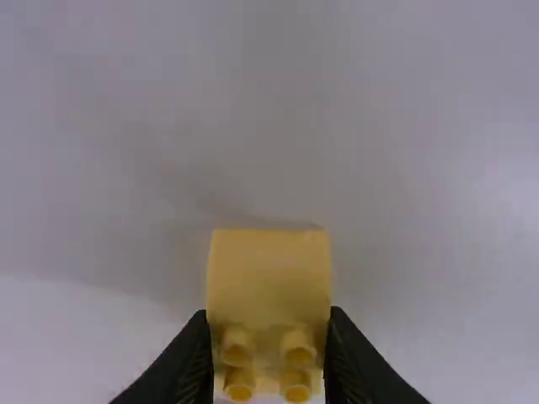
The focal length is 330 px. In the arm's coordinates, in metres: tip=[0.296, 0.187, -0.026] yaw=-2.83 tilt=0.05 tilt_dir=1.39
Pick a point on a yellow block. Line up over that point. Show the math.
Yellow block: pixel (269, 273)
Spot straight below the gripper: (272, 326)
Offset right in the image ≈ -0.001 m
Offset up in the image ≈ 0.021 m
Image right, in the arm's axes = (cos(yaw), sin(yaw)) = (cos(-2.83), sin(-2.83)) = (-0.952, -0.307)
Image up, in the arm's axes = (-sin(yaw), cos(yaw)) = (0.307, -0.952)
Move = offset right × image right + offset up × image up = -0.001 × (-0.952, -0.307) + 0.021 × (0.307, -0.952) = (0.007, -0.020) m
Target = tip + move = (0.296, 0.187) + (0.007, -0.020) = (0.303, 0.167) m
Distance to move = √(0.007² + (-0.020)²) = 0.021 m
Lined up before the move (within 0.02 m)? 0.021 ≥ 0.02, so no
